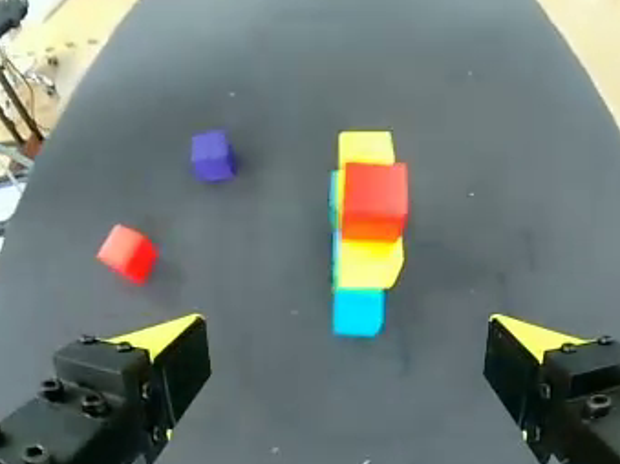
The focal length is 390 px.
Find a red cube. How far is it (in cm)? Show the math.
Pixel: (375, 203)
Endpoints: (374, 165), (374, 240)
Size in pixels = 240 - 165 = 75 px
Real size ~ 3.6 cm
Depth = focal length * real size / size in pixels = 390 * 3.6 / 75 = 18.7 cm
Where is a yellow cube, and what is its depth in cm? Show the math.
Pixel: (355, 145)
Endpoints: (339, 150), (392, 150)
Size in pixels = 392 - 339 = 53 px
Real size ~ 3.2 cm
Depth = focal length * real size / size in pixels = 390 * 3.2 / 53 = 23.5 cm
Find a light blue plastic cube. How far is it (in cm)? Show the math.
Pixel: (359, 309)
Endpoints: (333, 313), (383, 313)
Size in pixels = 383 - 333 = 50 px
Real size ~ 3.1 cm
Depth = focal length * real size / size in pixels = 390 * 3.1 / 50 = 24.2 cm
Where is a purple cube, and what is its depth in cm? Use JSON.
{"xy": [213, 161], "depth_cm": 29.9}
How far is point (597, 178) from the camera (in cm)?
35.1
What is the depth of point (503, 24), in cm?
50.9
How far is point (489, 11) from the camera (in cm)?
52.8
